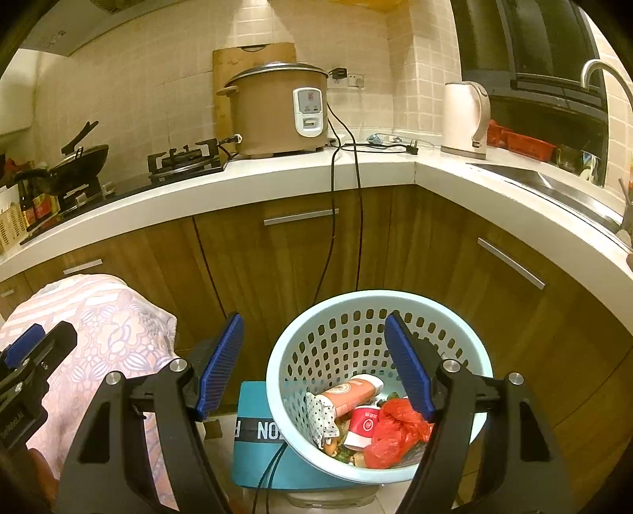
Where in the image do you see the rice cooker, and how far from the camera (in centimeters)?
(277, 111), 46.5 centimeters

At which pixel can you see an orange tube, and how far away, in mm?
(348, 395), 337 mm

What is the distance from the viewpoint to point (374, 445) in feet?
0.806

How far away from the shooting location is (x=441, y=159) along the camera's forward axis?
468 mm

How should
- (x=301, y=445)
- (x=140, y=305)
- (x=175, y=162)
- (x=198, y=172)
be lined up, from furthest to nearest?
(x=175, y=162) → (x=198, y=172) → (x=140, y=305) → (x=301, y=445)

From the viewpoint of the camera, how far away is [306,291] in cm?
53.6

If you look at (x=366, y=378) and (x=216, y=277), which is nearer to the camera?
(x=366, y=378)

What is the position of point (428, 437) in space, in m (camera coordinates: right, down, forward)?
(0.154, 0.246, 0.240)

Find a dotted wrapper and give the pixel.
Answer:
(321, 415)

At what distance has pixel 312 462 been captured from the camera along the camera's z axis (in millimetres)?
156

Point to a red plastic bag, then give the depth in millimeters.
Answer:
(392, 431), 265 millimeters

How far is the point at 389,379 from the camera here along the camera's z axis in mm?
409

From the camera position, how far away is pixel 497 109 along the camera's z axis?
2.051 ft

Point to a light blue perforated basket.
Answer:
(279, 380)

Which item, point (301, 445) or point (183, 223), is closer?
point (301, 445)

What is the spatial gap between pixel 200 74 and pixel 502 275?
1.074 m

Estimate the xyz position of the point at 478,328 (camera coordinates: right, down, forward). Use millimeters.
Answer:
(296, 129, 359)

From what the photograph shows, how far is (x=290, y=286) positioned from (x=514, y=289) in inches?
16.92

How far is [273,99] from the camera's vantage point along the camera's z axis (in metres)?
0.449

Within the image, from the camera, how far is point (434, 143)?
817 mm

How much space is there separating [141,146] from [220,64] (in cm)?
44.0

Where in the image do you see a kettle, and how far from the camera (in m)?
(465, 119), 0.513 m

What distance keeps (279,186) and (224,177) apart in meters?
0.095
